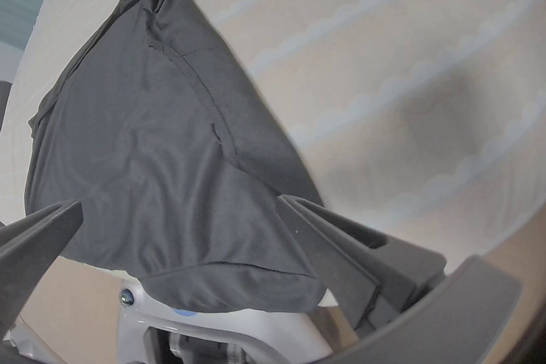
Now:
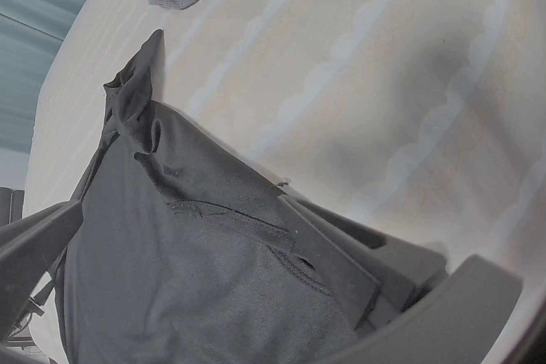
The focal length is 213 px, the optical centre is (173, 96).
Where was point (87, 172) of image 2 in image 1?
[95, 35]
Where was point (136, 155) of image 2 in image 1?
[144, 10]
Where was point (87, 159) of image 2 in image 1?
[96, 28]
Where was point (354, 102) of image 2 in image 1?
out of view
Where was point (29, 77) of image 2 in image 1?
out of view
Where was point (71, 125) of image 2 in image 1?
[85, 6]
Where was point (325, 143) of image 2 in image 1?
[274, 10]
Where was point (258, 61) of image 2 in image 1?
out of view
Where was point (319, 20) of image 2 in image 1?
out of view
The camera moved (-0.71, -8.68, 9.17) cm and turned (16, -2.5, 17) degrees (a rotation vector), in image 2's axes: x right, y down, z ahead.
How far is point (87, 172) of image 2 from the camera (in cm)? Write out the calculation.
In image 1: (95, 35)
Lens distortion: too large to triangulate
Depth ≈ 33.4 cm
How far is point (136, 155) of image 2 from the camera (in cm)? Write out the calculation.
In image 1: (144, 10)
Lens distortion: small
With the camera's turn undone = (144, 10) rotated by (-16, 2.5, -17) degrees = (141, 83)
Parallax in y = 83 - 155 = -72 px
Pixels from centre = 83 - 96 = -13 px
Depth = (focal length * move down - pixels from centre * move ahead) / parallax = (213 * (-8.68) - (-13) * 9.17) / (-72) = (-1848.84 - (-119.21)) / (-72) = -1729.63 / (-72) = 24.0 cm
